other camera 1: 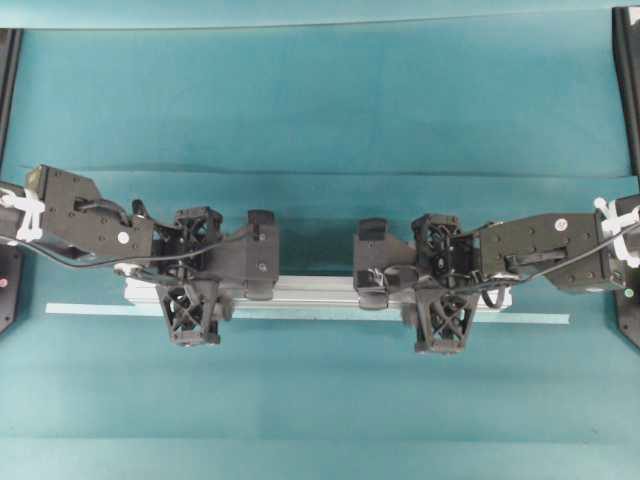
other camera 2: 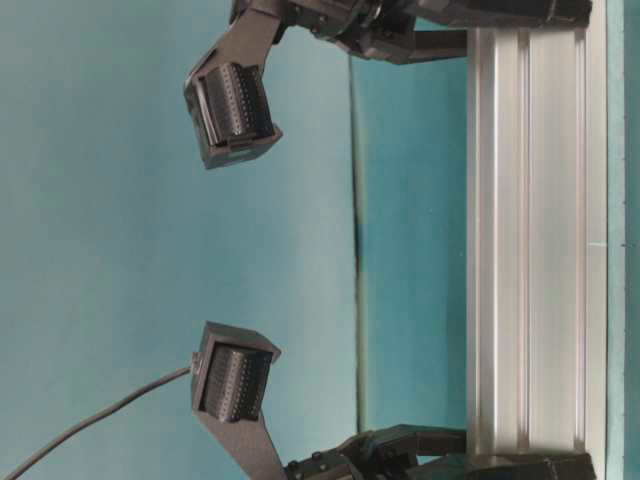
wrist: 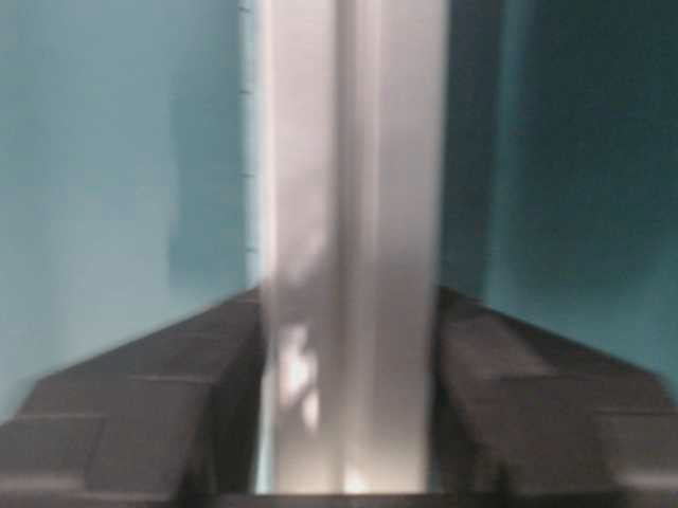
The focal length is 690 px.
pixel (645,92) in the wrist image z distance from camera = 15.9 centimeters
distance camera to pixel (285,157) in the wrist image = 10.9 centimeters
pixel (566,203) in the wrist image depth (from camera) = 16.6 centimeters
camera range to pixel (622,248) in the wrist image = 16.9 centimeters
